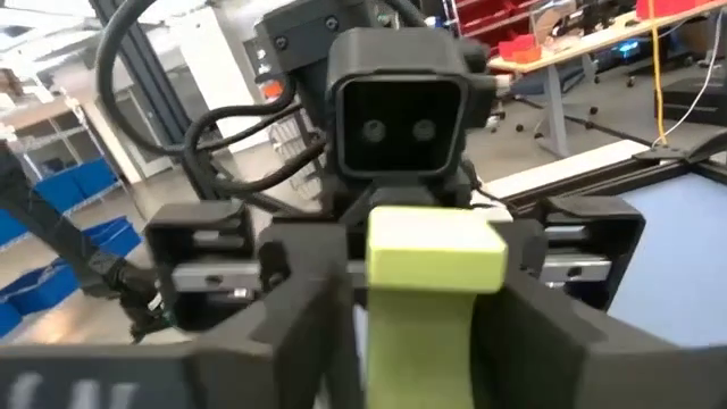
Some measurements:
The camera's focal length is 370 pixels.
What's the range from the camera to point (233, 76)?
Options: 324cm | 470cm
470cm

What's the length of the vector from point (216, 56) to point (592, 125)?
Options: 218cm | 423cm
423cm

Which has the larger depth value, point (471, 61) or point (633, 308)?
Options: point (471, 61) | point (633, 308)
point (633, 308)

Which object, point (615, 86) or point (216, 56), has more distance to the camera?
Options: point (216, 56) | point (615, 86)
point (216, 56)

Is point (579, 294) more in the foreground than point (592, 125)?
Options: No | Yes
Yes

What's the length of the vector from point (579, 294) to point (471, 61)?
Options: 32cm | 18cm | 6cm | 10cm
10cm

